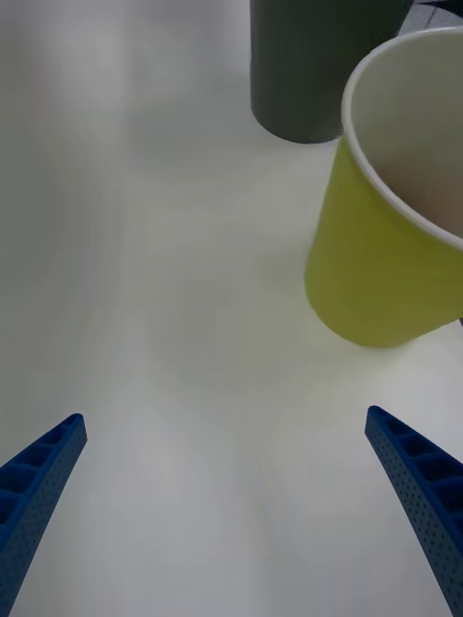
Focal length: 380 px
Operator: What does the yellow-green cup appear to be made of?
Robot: Paper or thin card
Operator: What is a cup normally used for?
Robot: A cup is normally used for holding a beverage to drink.
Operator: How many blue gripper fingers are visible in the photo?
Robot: Two gripper fingers
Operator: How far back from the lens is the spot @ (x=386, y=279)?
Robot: It's about 28.3 cm away.
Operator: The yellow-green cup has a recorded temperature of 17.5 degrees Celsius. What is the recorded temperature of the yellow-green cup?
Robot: 17.5 degrees Celsius
